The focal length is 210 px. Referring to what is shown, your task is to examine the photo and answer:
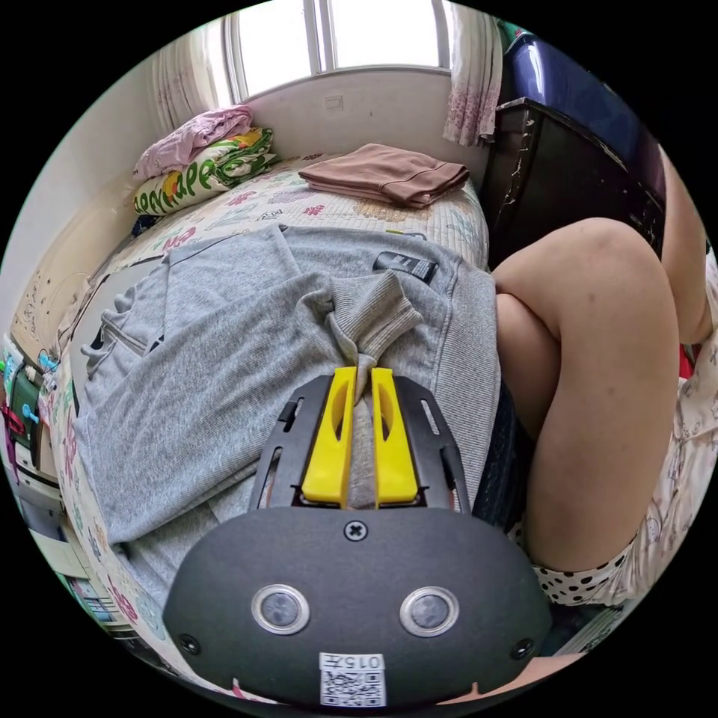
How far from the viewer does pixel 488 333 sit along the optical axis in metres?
0.201

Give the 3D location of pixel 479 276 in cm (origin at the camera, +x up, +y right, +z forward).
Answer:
(12.6, 16.0, 24.9)

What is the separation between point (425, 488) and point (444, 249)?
309mm

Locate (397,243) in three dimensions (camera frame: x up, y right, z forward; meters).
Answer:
(0.183, 0.049, 0.278)

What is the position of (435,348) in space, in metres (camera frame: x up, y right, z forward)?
(0.017, 0.067, 0.189)

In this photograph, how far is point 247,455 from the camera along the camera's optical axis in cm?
13.5

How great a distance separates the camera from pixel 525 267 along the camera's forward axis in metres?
0.196

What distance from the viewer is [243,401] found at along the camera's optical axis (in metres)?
0.162

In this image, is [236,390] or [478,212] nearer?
[236,390]

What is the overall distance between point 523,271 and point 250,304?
12.83 inches

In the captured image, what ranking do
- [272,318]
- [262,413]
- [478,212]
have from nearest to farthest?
[262,413], [272,318], [478,212]

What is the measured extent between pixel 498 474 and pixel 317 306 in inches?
9.33

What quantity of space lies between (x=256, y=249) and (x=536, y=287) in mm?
403

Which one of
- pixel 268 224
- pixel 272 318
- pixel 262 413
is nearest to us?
pixel 262 413

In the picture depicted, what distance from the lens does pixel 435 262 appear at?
0.825 ft

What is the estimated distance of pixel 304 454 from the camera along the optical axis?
0.072 metres

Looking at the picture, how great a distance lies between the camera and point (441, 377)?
0.177 metres

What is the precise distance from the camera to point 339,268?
0.835 ft

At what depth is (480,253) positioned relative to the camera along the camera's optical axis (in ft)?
1.217

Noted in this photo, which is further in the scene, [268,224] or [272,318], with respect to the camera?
[268,224]

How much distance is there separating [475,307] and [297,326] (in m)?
0.196

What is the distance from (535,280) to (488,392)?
0.493ft
